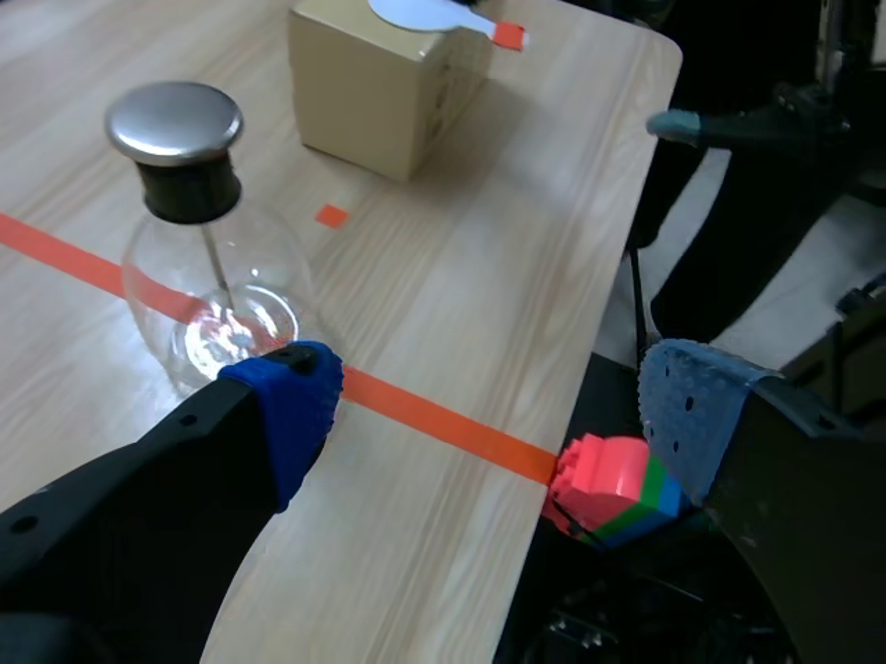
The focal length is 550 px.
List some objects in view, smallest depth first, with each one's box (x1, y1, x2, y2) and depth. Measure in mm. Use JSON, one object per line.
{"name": "glass bottle", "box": [105, 82, 328, 396], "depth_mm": 255}
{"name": "cardboard box", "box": [288, 0, 493, 180], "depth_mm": 370}

